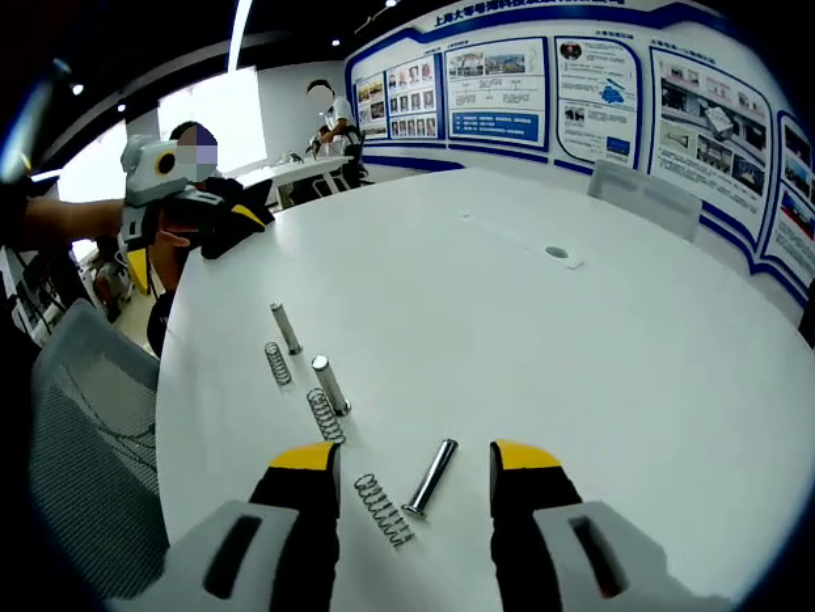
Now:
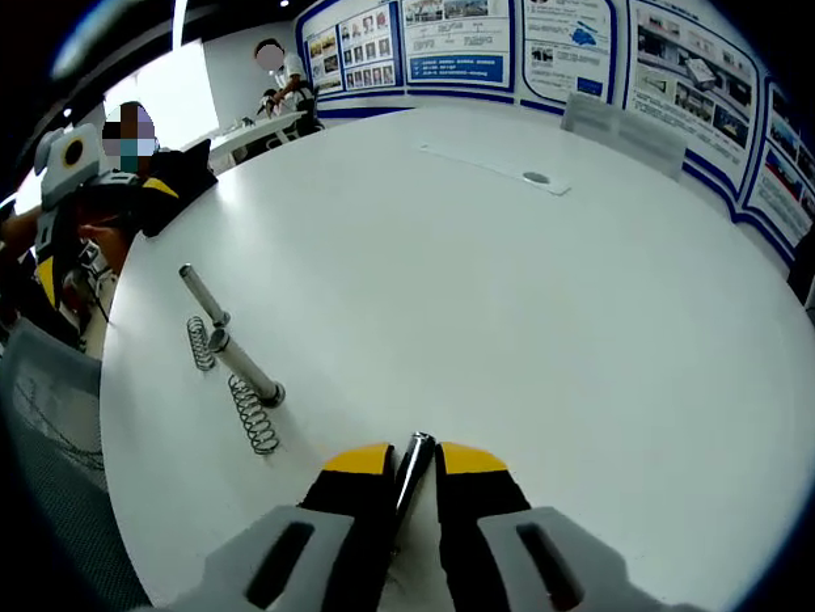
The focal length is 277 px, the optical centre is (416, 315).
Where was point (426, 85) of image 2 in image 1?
[466, 141]
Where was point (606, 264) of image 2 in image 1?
[602, 330]
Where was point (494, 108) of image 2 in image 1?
[528, 171]
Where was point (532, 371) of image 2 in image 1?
[530, 407]
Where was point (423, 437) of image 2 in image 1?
[449, 442]
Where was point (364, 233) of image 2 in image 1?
[414, 296]
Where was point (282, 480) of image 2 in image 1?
[344, 466]
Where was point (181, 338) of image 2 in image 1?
[259, 357]
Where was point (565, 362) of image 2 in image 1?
[555, 403]
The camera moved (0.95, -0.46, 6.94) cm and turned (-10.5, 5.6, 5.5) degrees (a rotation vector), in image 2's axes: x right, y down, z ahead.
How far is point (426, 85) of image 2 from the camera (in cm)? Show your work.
In image 1: (466, 141)
Lens distortion: too large to triangulate
Depth by eye: about 193.5 cm
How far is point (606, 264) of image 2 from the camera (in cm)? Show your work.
In image 1: (602, 330)
Lens distortion: too large to triangulate
Depth by eye: about 20.2 cm
